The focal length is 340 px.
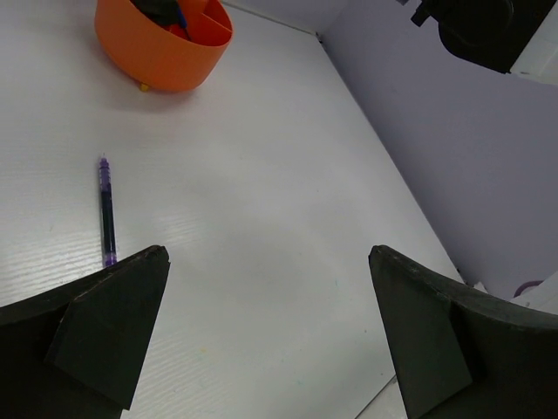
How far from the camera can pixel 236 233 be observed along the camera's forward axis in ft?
1.313

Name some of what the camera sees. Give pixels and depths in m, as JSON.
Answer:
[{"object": "table", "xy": [261, 175], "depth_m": 0.475}, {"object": "slim dark-blue pen", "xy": [105, 212], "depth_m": 0.313}]

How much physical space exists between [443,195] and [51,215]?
0.724m

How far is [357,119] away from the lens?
0.756 metres

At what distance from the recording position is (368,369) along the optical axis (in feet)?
1.392

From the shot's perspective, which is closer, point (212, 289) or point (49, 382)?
point (49, 382)

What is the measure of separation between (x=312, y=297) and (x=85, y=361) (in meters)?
0.354

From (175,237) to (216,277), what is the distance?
59mm

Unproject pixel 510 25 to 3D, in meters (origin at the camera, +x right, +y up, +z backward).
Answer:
(0.157, 0.129, -0.231)

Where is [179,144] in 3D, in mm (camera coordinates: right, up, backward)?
(-123, 84, -411)

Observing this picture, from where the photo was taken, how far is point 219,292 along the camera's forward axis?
35.0cm

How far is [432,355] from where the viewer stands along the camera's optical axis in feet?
0.298

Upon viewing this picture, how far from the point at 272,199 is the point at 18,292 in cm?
29.3

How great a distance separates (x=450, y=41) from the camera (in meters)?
0.250

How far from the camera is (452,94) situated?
2.327 ft

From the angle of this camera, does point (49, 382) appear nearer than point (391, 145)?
Yes

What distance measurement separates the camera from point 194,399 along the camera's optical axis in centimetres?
28.8

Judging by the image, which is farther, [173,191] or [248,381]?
[173,191]
